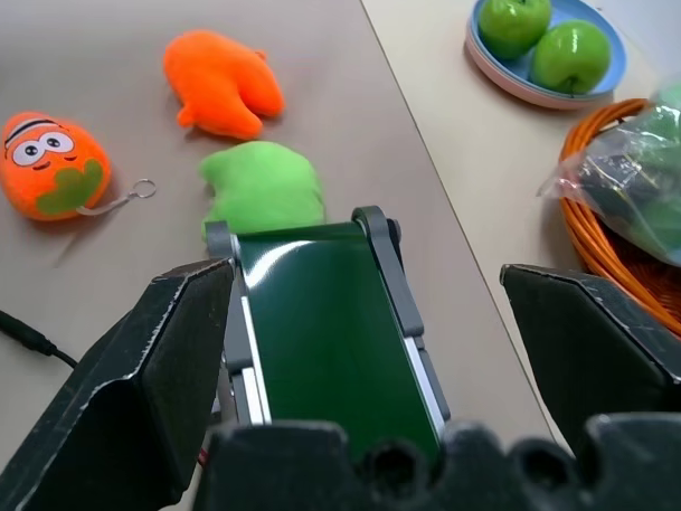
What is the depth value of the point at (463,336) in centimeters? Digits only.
32.4
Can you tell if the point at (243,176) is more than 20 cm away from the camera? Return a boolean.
True
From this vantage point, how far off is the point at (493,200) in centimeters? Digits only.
39.8
